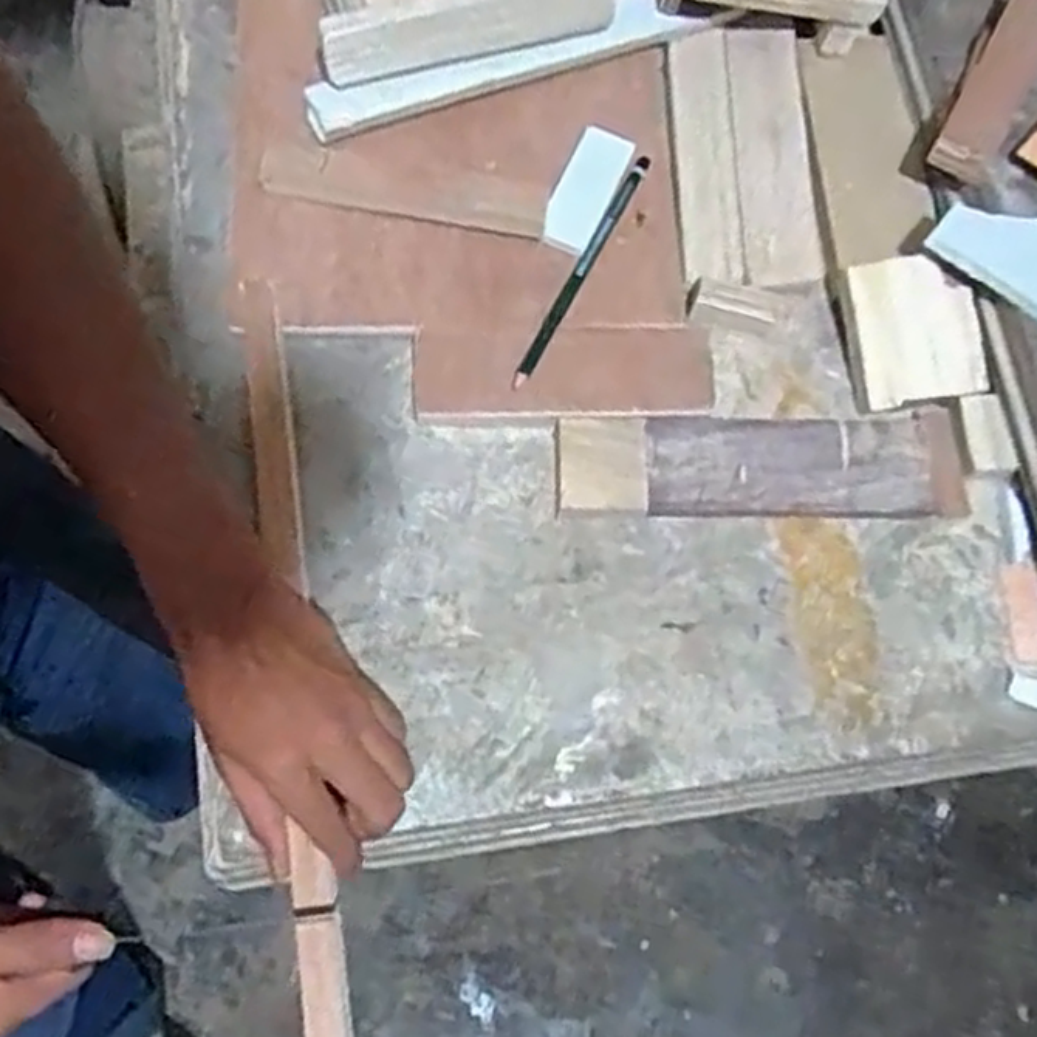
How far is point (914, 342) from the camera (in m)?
0.569
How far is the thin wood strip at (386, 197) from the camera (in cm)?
59.2
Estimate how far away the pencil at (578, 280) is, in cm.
58.5
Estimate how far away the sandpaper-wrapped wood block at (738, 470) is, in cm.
56.6
